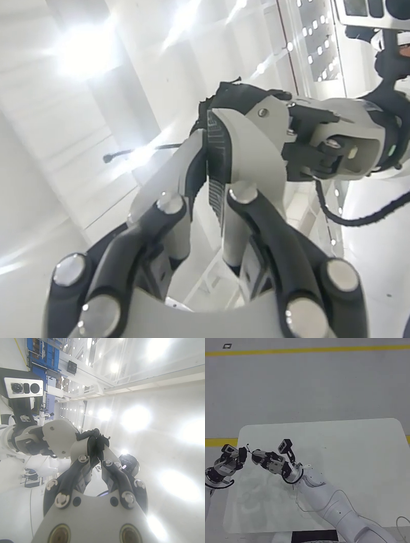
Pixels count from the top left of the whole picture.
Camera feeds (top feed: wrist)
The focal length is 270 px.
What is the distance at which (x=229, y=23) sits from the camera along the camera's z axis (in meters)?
5.601

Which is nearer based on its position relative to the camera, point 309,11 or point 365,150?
point 365,150

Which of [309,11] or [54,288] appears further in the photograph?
[309,11]

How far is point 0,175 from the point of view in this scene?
4036 millimetres

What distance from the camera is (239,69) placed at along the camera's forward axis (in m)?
5.938

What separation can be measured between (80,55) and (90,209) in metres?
2.655

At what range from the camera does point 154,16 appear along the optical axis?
4748 millimetres

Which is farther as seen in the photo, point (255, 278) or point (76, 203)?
point (76, 203)

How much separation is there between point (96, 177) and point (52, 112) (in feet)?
4.245

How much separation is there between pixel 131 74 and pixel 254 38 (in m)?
3.127

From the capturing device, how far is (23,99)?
13.197 ft

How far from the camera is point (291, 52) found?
21.676 ft

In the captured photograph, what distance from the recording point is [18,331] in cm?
426.0

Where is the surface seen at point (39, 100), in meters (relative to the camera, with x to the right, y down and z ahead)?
(-2.606, -1.114, 4.136)

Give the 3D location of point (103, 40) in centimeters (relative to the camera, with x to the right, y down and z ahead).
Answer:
(-180.5, -228.1, 446.9)

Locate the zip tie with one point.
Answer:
(142, 150)

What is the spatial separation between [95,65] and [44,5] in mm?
1151

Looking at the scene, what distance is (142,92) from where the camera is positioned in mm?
4920
